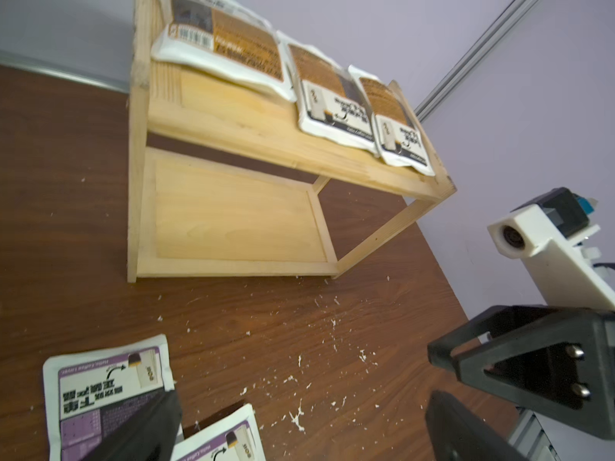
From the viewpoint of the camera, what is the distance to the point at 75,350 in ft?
0.765

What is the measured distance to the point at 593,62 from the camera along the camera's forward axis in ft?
1.649

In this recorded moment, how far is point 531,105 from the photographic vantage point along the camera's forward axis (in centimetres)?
56.9

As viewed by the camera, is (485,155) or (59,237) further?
(485,155)

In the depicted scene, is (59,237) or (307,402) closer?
(59,237)

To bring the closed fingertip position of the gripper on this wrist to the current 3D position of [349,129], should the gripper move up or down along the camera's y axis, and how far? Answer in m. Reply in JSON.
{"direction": "up", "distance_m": 0.142}

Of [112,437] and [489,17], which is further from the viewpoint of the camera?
[489,17]

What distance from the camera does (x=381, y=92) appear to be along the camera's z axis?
11.77 inches

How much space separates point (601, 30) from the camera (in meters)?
0.496

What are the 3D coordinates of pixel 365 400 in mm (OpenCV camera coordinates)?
(84, 233, 369)

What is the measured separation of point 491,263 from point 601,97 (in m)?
0.332

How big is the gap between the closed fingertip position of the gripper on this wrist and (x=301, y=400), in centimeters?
27.3

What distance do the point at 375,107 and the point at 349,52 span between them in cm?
31.9

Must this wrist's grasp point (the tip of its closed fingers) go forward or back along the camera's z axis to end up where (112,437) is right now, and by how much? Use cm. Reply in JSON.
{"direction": "back", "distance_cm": 2.9}

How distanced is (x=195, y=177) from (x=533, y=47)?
2.328 ft

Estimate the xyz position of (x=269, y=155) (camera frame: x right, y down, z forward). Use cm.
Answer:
(-2.7, -4.9, 18.4)

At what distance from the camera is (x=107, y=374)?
23.0cm

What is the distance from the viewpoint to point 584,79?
510 mm

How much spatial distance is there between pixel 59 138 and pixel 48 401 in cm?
28.7

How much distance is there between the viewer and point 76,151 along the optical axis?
32.3 centimetres

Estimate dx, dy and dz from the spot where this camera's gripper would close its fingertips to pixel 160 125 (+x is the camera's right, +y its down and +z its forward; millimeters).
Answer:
(-79, -110, 52)

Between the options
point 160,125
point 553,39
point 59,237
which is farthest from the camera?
point 553,39

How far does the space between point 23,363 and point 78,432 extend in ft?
0.247

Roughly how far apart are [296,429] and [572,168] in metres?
0.654

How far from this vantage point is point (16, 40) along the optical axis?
35.9cm

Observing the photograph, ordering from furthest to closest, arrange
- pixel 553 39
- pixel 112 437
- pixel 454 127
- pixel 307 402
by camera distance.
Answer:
pixel 454 127 → pixel 553 39 → pixel 307 402 → pixel 112 437

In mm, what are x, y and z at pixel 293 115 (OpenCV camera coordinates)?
(-13, -92, 225)
